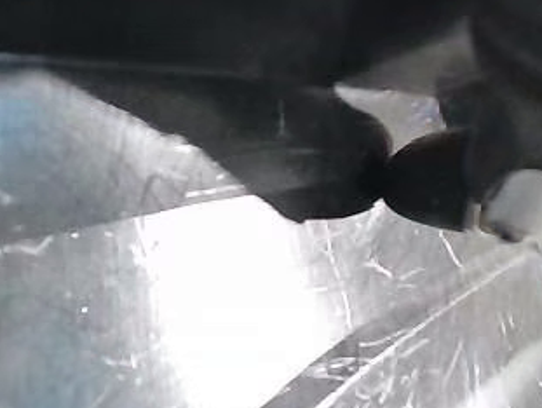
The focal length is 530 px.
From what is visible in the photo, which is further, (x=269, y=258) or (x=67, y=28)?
(x=269, y=258)

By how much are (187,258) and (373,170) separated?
1.95 inches

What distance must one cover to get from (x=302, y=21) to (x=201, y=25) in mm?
17

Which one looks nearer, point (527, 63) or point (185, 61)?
point (527, 63)

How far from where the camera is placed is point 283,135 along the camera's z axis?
0.104m

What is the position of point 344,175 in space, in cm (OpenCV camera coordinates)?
(1.5, -0.6, 11.0)

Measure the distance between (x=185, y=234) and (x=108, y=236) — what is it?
13 millimetres

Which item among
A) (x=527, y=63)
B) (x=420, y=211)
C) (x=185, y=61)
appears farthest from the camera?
(x=420, y=211)

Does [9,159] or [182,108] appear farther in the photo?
[182,108]

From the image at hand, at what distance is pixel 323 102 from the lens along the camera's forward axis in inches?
4.41

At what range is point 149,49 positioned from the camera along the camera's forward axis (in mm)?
84

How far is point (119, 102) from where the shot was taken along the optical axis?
83mm

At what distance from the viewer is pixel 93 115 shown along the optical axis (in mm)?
80

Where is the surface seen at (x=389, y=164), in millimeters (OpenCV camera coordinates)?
(25, -8, 117)

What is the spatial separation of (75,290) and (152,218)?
0.054 feet

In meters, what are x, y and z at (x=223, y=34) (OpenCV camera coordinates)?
(-0.008, -0.028, 0.087)

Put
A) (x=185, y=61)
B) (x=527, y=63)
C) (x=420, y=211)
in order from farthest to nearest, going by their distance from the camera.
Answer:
(x=420, y=211), (x=185, y=61), (x=527, y=63)

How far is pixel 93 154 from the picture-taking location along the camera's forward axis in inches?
3.06

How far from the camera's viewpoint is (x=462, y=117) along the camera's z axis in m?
0.108

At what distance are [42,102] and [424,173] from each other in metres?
0.073

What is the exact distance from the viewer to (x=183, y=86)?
0.091 meters

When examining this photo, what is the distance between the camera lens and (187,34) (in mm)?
84

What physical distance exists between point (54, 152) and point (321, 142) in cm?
5.5
